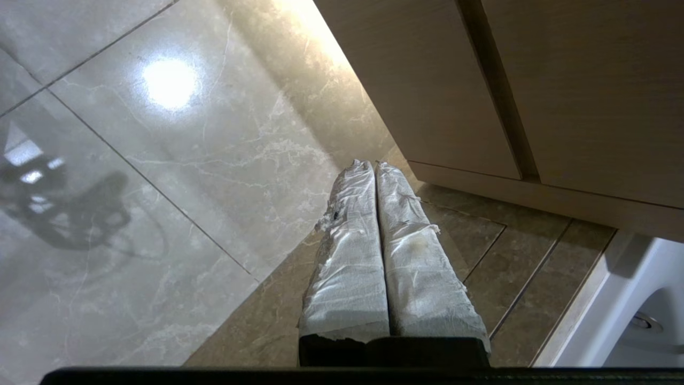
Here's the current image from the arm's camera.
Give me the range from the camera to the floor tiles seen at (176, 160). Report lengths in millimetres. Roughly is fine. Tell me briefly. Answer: The floor tiles seen at (176, 160) sits about 709 millimeters away.
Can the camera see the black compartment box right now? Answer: No.
